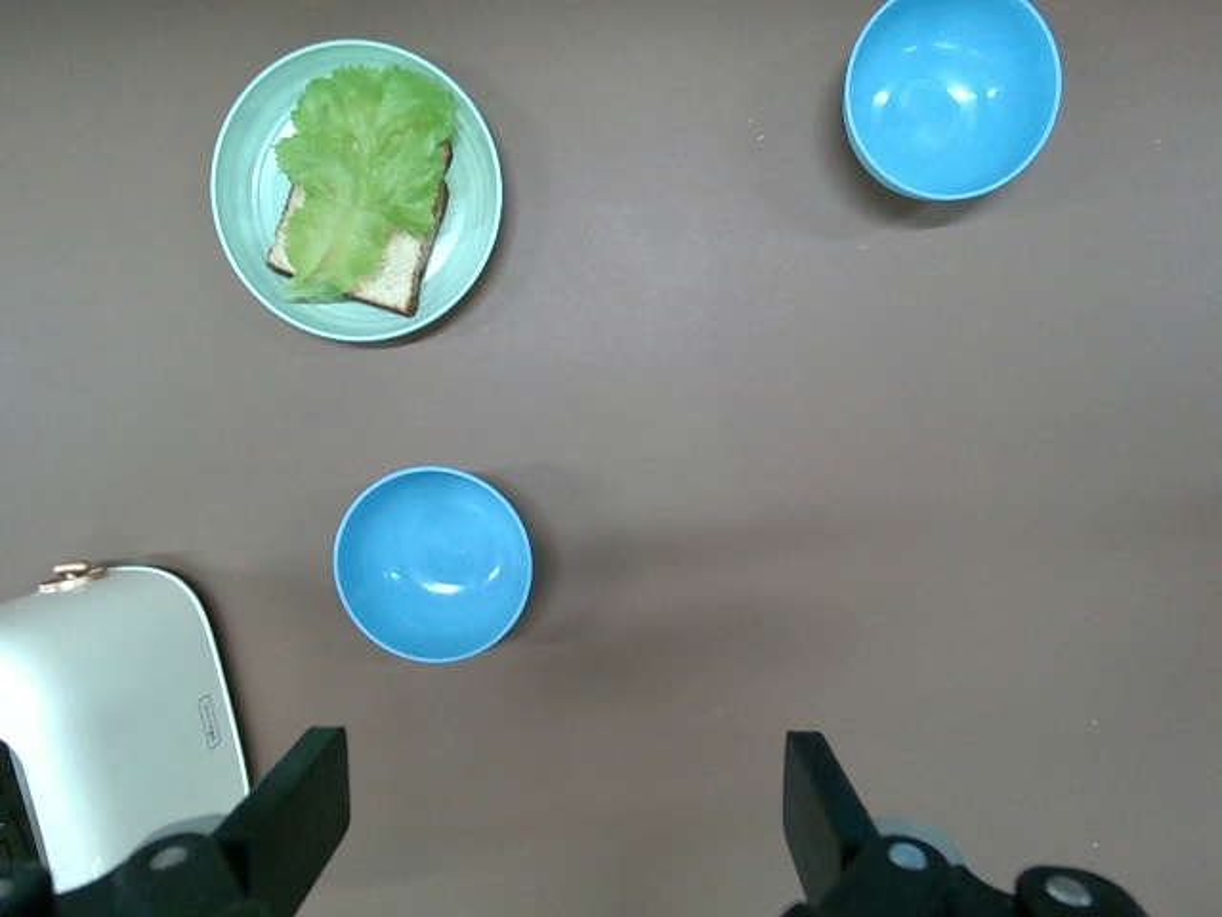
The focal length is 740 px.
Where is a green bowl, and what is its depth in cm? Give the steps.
Location: (249, 180)
Edge pixels: (357, 41), (357, 341)
Size in pixels = 341 - 41 = 300 px
Actual size ≈ 20.2 cm
Depth = focal length × actual size / size in pixels = 740 × 20.2 / 300 = 49.8 cm
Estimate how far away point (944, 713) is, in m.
0.555
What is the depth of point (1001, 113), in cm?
49.6
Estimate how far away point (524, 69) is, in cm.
51.6
